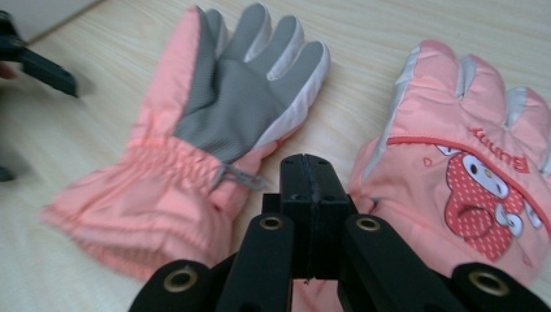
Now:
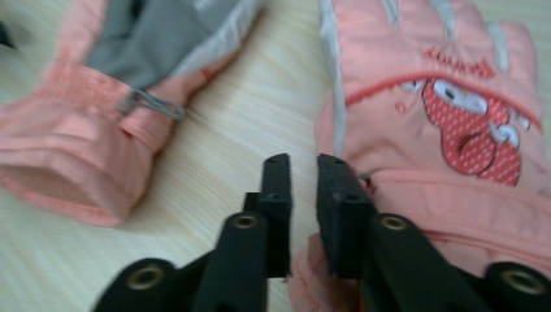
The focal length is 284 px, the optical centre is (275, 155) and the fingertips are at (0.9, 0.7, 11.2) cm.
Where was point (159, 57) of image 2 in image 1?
[243, 131]
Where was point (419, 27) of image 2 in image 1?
[478, 109]
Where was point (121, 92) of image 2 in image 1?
[213, 168]
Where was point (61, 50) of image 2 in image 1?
[149, 117]
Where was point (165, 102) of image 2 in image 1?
[248, 174]
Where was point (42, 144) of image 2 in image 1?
[155, 226]
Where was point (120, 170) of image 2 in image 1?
[216, 247]
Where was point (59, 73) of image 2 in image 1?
[149, 142]
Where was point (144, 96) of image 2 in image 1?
[233, 172]
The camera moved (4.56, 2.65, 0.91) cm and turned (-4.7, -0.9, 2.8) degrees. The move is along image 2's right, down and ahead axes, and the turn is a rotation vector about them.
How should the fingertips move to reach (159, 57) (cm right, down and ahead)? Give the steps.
In image 1: (243, 131)
Lens distortion: small
With the camera's turn undone = (243, 131) rotated by (4.7, 0.9, -2.8) degrees = (245, 109)
Disparity in x = 245 − 159 = 86 px
Pixels from centre = 245 − 275 = -30 px
Depth = (focal length × move right − pixels from centre × move ahead) / disparity = (284 × 4.56 − (-30) × 0.91) / 86 = (1295.04 − (-27.3)) / 86 = 1322.34 / 86 = 15.4 cm
Right of the camera = (x − centre x) × depth / focal length = (159 − 275) × 15.4 / 284 = -6.3 cm
Down from the camera = (y − centre y) × depth / focal length = (57 − 155) × 15.4 / 284 = -5.3 cm
Offset = (right, down, depth) − fingertips = (-6.3, -5.3, 15.4) − (0.9, 0.7, 11.2) = (-7.2, -6.0, 4.2) cm
Between the fingers? no
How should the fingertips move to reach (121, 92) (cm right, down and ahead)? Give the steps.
In image 1: (213, 168)
Lens distortion: small
With the camera's turn undone = (213, 168) rotated by (4.7, 0.9, -2.8) degrees = (218, 148)
Disparity in x = 218 − 121 = 97 px
Pixels from centre = 218 − 275 = -57 px
Depth = (focal length × move right − pixels from centre × move ahead) / disparity = (284 × 4.56 − (-57) × 0.91) / 97 = (1295.04 − (-51.87)) / 97 = 1346.91 / 97 = 13.9 cm
Right of the camera = (x − centre x) × depth / focal length = (121 − 275) × 13.9 / 284 = -7.5 cm
Down from the camera = (y − centre y) × depth / focal length = (92 − 155) × 13.9 / 284 = -3.1 cm
Offset = (right, down, depth) − fingertips = (-7.5, -3.1, 13.9) − (0.9, 0.7, 11.2) = (-8.4, -3.8, 2.7) cm
Between the fingers? no
